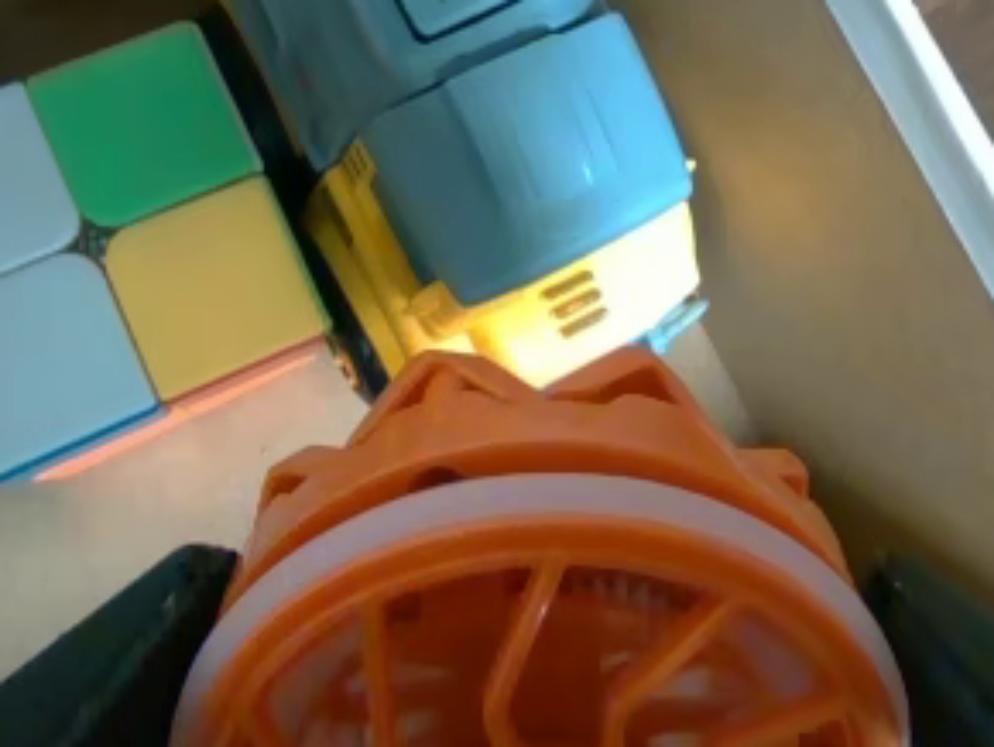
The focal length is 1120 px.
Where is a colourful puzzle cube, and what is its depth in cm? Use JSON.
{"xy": [73, 197], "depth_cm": 15.4}
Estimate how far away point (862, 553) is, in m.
0.20
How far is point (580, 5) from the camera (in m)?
0.15
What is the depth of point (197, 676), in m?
0.08
